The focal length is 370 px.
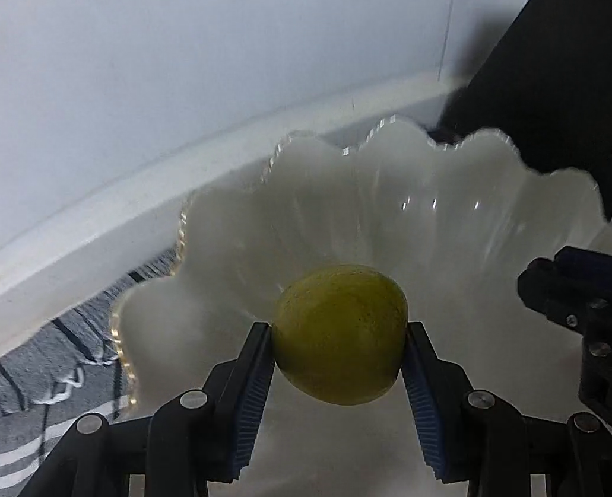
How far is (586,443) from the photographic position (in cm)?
5.1

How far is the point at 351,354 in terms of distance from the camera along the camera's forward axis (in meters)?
0.095

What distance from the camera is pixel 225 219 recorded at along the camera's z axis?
0.175 m

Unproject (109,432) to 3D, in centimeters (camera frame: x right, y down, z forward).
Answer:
(-4.6, 4.3, 6.8)

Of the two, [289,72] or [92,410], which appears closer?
[92,410]

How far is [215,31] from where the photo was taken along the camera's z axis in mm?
167

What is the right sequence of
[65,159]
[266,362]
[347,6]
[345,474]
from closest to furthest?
[266,362], [345,474], [65,159], [347,6]

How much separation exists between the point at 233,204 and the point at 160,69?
0.085 m

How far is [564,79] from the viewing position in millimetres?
161

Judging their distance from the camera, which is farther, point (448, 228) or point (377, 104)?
point (377, 104)

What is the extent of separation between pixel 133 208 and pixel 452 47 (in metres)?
0.281

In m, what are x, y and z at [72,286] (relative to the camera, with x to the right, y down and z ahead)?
(-0.153, 0.026, 0.203)

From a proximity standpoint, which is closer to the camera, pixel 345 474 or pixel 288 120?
pixel 345 474

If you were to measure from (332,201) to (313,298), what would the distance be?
10.9cm

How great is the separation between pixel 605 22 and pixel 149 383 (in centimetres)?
28.4

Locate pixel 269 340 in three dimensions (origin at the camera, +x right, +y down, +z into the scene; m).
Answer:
(-0.011, 0.028, 0.108)

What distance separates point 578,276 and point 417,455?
0.367ft

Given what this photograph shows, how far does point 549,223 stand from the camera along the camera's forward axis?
0.184 meters

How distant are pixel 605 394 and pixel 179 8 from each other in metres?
0.226

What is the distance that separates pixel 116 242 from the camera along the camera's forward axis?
0.207 m

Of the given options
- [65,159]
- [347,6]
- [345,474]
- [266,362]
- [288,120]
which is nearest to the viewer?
[266,362]

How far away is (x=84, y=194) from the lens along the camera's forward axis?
0.192 m

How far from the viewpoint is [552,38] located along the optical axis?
15.4 centimetres
